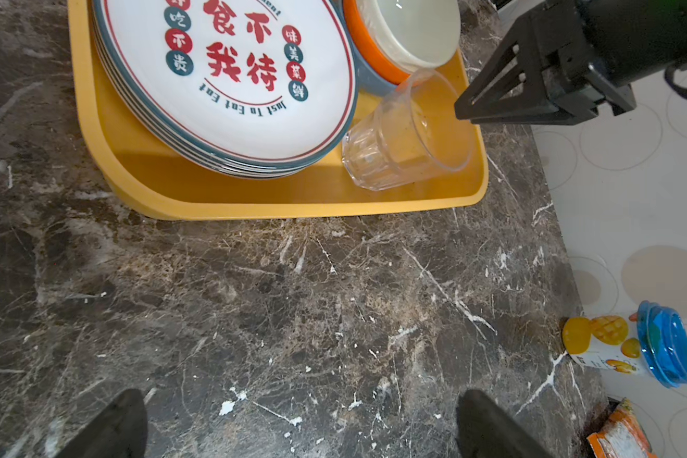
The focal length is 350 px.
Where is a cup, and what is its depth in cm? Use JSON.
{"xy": [408, 144], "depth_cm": 27.2}
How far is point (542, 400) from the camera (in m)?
0.443
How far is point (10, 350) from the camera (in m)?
0.182
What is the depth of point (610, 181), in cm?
58.8
